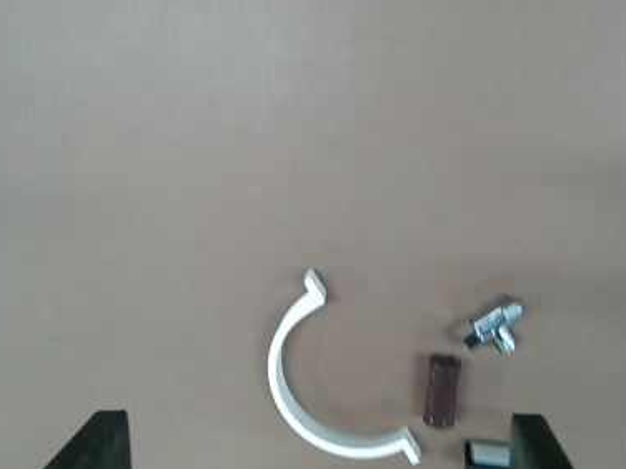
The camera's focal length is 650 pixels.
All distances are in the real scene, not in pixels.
Pixel <412, 250> and pixel <50, 217> are 0.34 m apart.
Pixel <139, 215> and pixel <163, 0> are 0.19 m apart.
Pixel <19, 261> and pixel <560, 135> are 0.51 m apart.
Relative to the camera, pixel <139, 215> sits at a depth of 0.60 m.
Depth comparison of pixel <560, 135> and pixel <50, 217>: the farther is pixel <50, 217>.
